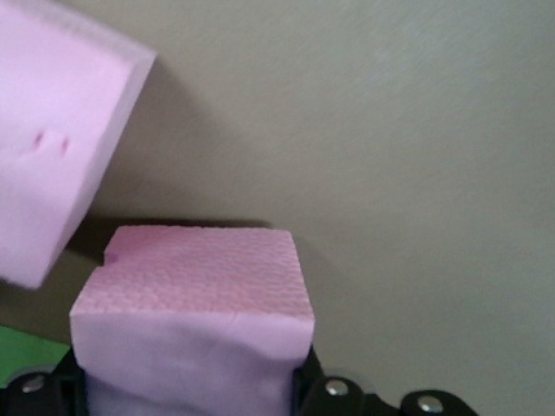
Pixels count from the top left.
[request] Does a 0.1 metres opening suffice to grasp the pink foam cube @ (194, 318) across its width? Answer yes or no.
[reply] yes
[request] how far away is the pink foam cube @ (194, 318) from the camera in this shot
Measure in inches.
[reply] Around 4.7 inches.
